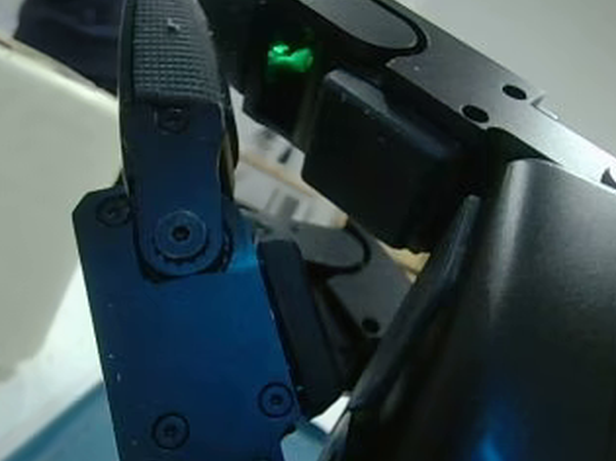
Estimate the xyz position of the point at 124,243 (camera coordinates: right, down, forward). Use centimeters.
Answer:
(-2.4, 0.2, 7.8)

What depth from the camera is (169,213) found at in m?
0.077

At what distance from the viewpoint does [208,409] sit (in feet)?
0.241

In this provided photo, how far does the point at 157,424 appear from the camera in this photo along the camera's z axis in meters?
0.073

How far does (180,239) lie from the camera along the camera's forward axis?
7.7 centimetres

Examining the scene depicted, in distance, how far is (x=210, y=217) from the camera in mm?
78

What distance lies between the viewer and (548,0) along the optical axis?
130.07 inches

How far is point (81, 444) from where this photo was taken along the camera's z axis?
255 mm

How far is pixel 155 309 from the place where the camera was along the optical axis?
0.076 meters

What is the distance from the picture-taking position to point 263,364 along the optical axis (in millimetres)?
74
